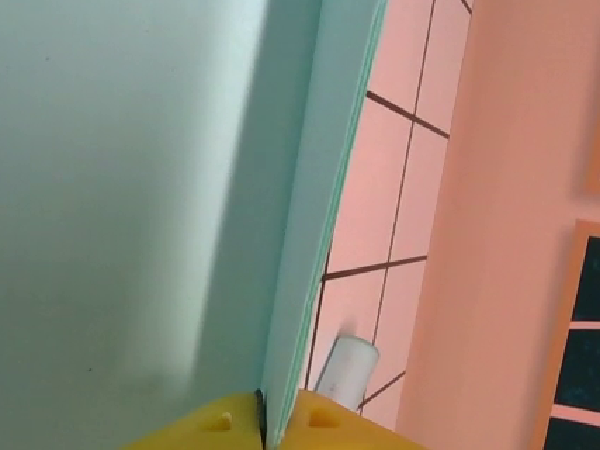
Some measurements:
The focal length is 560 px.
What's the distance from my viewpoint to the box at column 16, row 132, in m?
~0.124 metres
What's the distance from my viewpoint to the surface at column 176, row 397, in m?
~0.200 metres
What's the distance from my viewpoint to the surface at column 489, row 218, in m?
~0.485 metres
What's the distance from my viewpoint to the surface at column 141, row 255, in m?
~0.169 metres
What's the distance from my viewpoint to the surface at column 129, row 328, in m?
~0.171 metres
